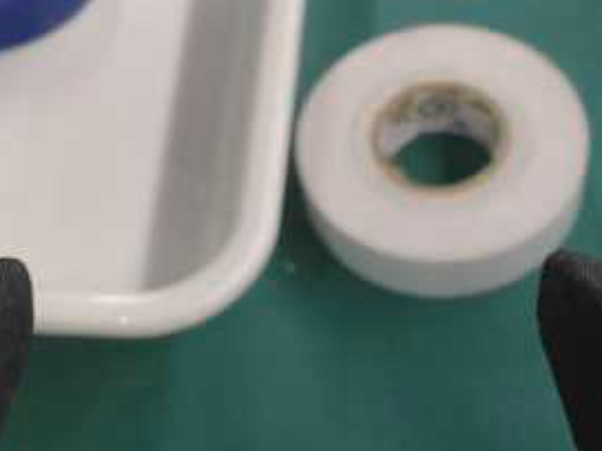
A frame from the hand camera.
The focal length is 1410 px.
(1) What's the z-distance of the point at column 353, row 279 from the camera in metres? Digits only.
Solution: 0.370
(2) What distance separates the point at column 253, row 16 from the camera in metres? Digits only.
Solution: 0.396
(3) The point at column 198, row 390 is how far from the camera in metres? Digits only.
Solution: 0.357
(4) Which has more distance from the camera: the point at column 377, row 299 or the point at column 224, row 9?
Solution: point at column 224, row 9
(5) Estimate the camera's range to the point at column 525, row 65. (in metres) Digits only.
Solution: 0.379
